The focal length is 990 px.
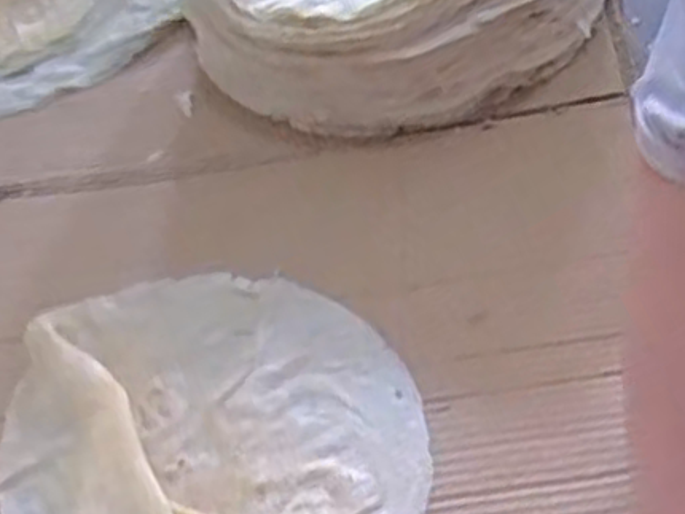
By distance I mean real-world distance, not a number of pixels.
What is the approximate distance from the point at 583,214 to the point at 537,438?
0.179 meters

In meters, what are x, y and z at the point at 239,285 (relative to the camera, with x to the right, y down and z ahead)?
(-0.072, 0.020, 0.725)

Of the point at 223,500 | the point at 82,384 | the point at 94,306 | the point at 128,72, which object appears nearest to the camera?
the point at 223,500

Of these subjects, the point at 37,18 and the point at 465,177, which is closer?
the point at 465,177

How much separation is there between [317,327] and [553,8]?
31.0 centimetres

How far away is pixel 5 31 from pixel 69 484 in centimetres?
49.7

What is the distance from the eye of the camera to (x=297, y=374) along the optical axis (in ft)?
2.163

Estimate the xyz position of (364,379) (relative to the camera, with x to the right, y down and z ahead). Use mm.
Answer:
(15, 79, 644)

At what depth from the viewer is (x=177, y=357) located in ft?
2.284

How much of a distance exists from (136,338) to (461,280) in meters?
0.229

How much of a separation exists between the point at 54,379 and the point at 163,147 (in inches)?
9.98

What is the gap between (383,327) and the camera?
0.669 meters

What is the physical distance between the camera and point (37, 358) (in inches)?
27.29

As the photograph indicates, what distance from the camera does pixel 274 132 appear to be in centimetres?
83.3

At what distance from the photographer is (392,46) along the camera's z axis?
2.412 feet

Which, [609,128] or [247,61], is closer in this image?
[609,128]

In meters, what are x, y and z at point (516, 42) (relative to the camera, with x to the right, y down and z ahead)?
(0.135, -0.167, 0.755)

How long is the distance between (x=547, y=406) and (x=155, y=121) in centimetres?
46.0

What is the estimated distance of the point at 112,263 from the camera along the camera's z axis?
769 mm

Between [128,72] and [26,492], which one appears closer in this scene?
[26,492]

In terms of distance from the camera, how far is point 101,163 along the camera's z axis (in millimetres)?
868

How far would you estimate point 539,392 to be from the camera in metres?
0.598

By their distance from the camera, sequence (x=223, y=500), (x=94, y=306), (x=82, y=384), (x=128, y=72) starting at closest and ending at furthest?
(x=223, y=500) → (x=82, y=384) → (x=94, y=306) → (x=128, y=72)
